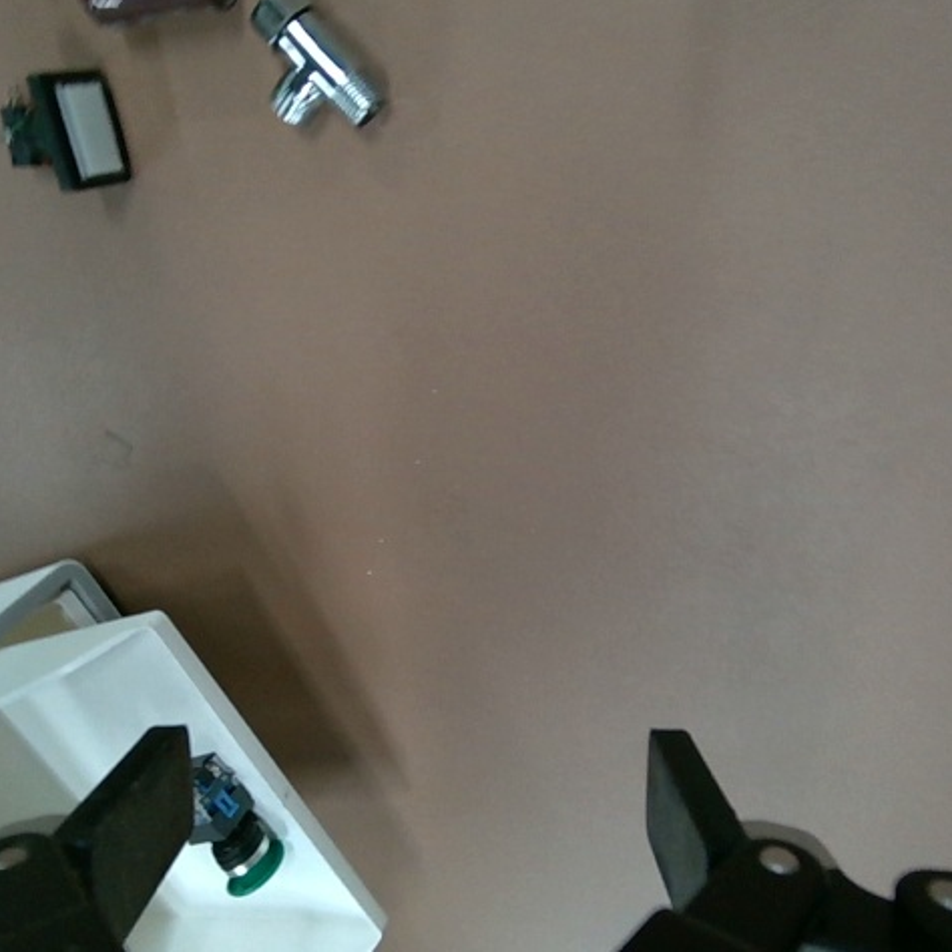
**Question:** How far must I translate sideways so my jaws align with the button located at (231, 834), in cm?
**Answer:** 12.6 centimeters to the left, approximately.

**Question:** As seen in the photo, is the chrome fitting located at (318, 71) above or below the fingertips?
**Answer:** In the photo, the chrome fitting located at (318, 71) is above the fingertips.

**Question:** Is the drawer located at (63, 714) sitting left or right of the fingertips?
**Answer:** It's left for the drawer located at (63, 714).

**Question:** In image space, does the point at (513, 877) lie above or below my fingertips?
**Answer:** In the photo, the point at (513, 877) is below the fingertips.

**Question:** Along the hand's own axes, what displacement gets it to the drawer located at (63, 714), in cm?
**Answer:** The gripper should go 24.3 centimeters to the left, 11.2 centimeters down and 30.9 centimeters forward.

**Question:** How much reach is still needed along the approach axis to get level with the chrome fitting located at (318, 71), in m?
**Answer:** Still 0.166 meters.

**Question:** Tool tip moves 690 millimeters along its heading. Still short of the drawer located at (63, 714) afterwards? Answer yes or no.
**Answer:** no

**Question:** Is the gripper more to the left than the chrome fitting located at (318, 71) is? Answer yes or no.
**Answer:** no

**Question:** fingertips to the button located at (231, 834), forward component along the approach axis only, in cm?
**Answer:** 26.5 centimeters.

